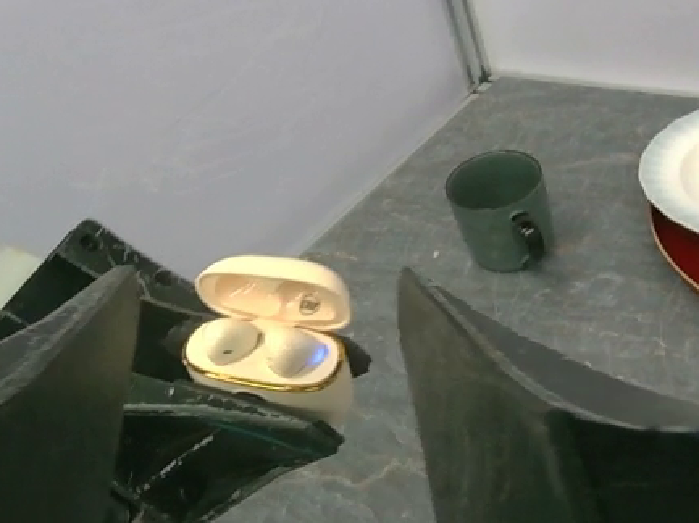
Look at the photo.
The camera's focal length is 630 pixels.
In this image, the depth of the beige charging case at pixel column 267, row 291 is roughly 20.1 cm.
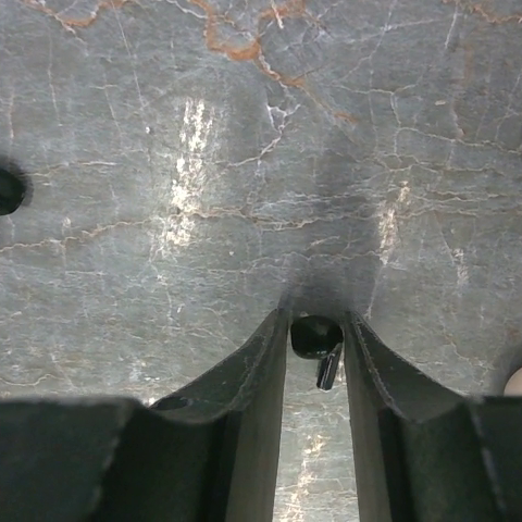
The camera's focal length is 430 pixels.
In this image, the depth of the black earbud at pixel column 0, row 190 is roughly 13.0 cm.
